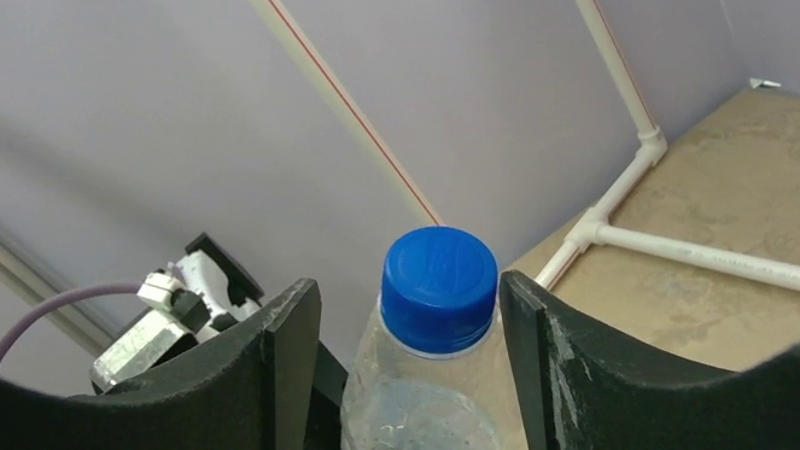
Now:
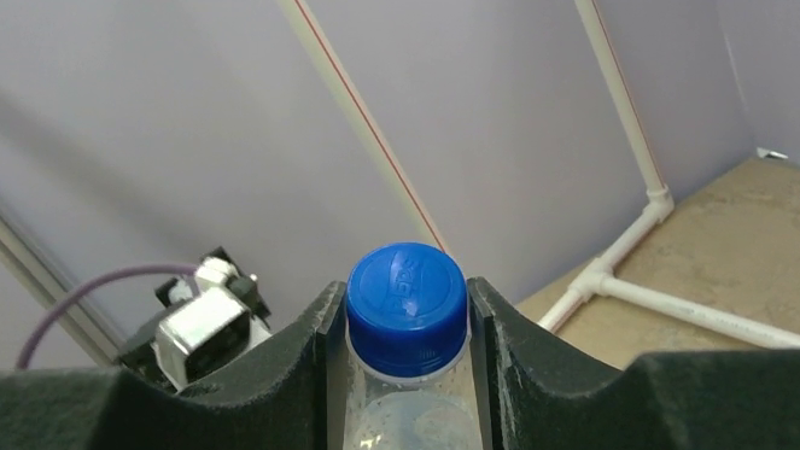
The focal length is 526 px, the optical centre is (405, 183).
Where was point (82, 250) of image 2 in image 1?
[67, 250]
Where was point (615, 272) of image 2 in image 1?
[611, 219]
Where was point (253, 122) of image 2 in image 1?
[225, 102]
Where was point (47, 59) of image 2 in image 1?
[1, 58]
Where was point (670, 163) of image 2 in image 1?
[659, 103]
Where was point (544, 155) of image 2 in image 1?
[529, 107]
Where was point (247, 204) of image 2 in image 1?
[229, 187]
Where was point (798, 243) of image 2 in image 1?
[794, 172]
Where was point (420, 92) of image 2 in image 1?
[393, 54]
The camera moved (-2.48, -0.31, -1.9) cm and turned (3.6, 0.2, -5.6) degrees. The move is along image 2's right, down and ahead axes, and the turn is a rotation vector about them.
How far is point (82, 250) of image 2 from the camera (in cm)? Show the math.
Same point in image 1: (67, 250)
Lens distortion: small
With the camera's turn undone = (67, 250) rotated by (-3.6, -0.2, 5.6) degrees = (55, 250)
Shift in x = 55 - 82 = -27 px
Pixels from centre = 55 - 405 = -350 px
Depth = (focal length * move right - pixels from centre * move ahead) / shift = (526 * (-2.48) - (-350) * (-1.9)) / (-27) = (-1304.48 - 665) / (-27) = -1969.48 / (-27) = 72.9 cm
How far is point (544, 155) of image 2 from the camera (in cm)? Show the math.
Same point in image 1: (529, 107)
Lens distortion: small
With the camera's turn undone = (529, 107) rotated by (-3.6, -0.2, 5.6) degrees = (531, 153)
Shift in x = 531 - 544 = -13 px
Pixels from centre = 531 - 405 = 126 px
Depth = (focal length * move right - pixels from centre * move ahead) / shift = (526 * (-2.48) - 126 * (-1.9)) / (-13) = (-1304.48 - (-239.4)) / (-13) = -1065.08 / (-13) = 81.9 cm
